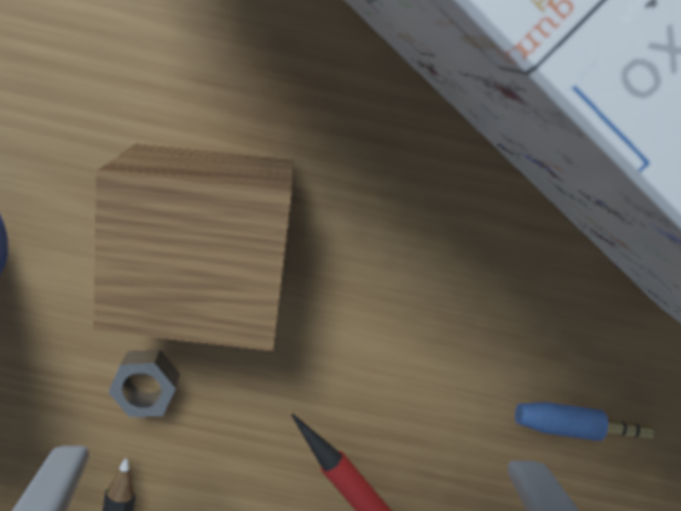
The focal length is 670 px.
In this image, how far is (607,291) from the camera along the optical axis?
0.18 metres

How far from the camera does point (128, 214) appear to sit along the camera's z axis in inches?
5.21

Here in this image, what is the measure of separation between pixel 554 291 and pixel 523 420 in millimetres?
35

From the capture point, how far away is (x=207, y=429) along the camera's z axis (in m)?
0.19

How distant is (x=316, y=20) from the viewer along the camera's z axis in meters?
0.16

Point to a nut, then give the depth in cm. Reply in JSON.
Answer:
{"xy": [137, 396], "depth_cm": 18.0}

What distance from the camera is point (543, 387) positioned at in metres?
0.19

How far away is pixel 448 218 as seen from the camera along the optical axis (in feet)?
0.57

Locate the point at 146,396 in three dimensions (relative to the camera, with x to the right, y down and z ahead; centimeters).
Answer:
(-5.4, 4.0, 18.2)

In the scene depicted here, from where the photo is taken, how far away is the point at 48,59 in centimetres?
15.4

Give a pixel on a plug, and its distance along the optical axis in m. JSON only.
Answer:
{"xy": [576, 422], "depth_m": 0.185}

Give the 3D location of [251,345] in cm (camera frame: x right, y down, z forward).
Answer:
(-1.9, 1.9, 14.3)

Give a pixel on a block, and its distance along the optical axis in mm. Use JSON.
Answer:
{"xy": [190, 245], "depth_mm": 135}

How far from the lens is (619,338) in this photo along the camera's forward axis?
0.19 meters
